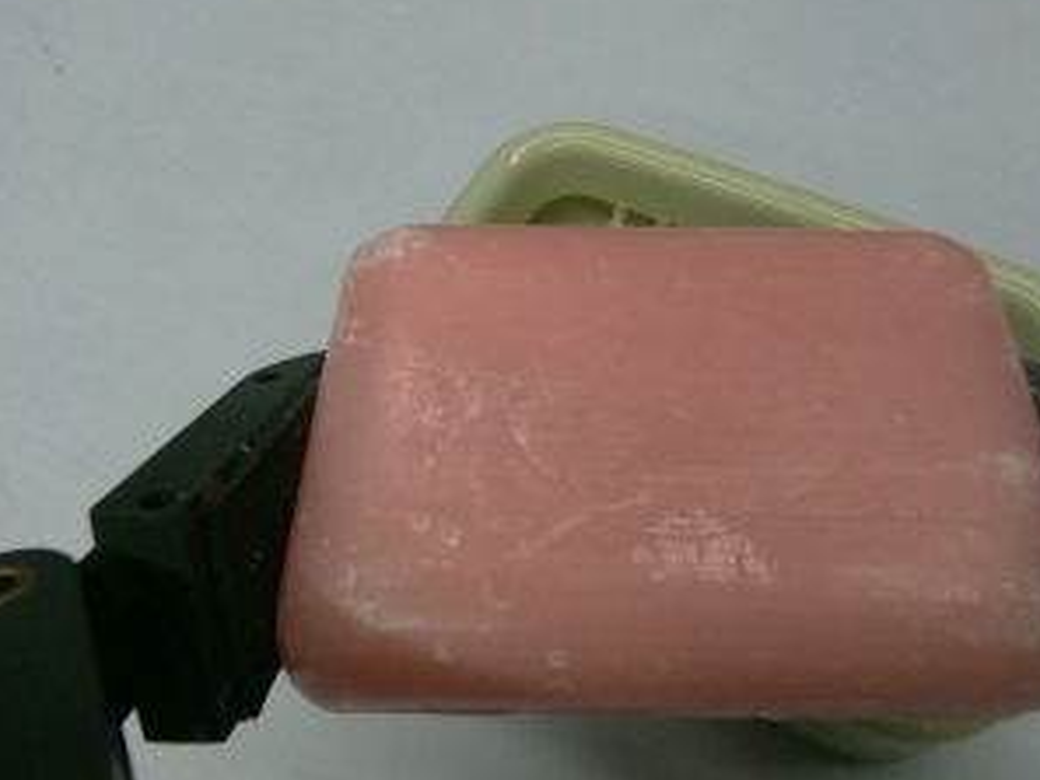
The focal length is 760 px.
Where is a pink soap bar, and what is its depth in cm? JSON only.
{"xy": [681, 484], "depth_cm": 7.0}
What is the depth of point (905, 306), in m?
0.080
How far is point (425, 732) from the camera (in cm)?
13.7
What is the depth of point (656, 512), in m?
0.068
